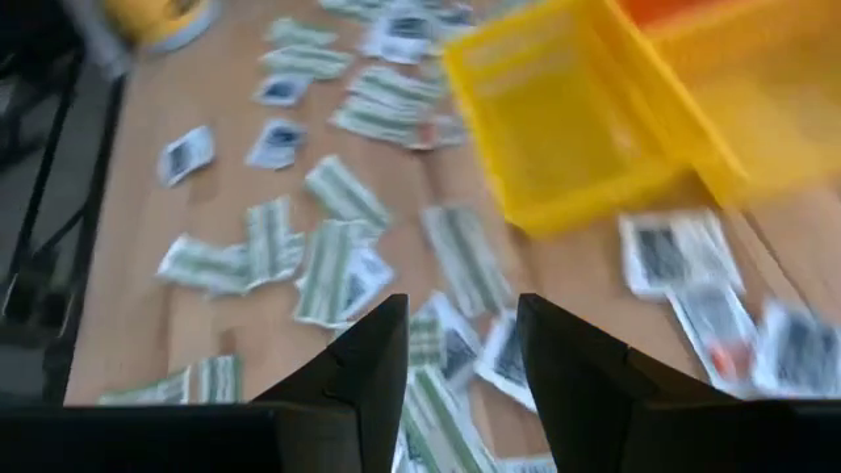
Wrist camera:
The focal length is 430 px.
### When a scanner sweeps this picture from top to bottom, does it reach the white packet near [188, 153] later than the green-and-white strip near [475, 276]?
no

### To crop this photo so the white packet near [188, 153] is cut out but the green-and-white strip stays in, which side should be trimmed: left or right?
left

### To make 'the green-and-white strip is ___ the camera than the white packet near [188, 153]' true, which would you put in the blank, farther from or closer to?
closer to

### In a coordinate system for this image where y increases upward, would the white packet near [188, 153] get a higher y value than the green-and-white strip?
yes

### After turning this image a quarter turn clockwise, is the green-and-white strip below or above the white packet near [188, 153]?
below

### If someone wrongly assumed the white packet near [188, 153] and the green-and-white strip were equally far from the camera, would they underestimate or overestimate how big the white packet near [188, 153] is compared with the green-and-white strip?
underestimate

